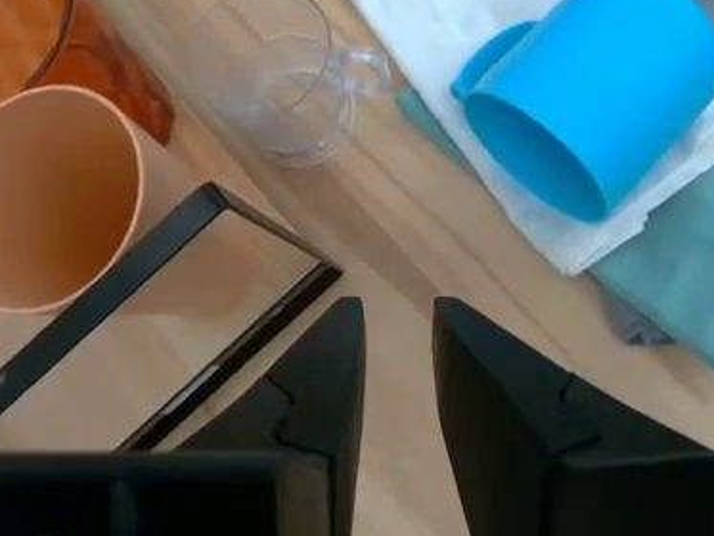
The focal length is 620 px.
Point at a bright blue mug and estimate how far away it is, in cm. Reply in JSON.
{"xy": [592, 87], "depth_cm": 24.9}
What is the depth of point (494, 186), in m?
0.330
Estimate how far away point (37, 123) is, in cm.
21.8
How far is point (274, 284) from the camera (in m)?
0.315
